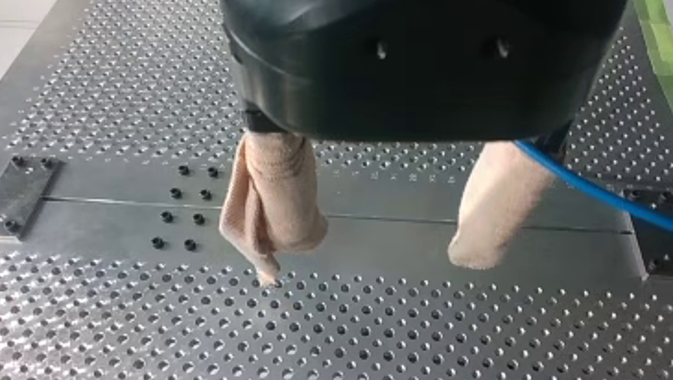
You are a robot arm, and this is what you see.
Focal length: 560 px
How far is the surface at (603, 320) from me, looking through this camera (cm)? Around 46.9cm.
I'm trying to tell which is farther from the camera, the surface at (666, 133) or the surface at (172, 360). The surface at (666, 133).
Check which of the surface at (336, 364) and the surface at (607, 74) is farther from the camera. The surface at (607, 74).
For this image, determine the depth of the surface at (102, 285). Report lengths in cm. Around 50.5cm.
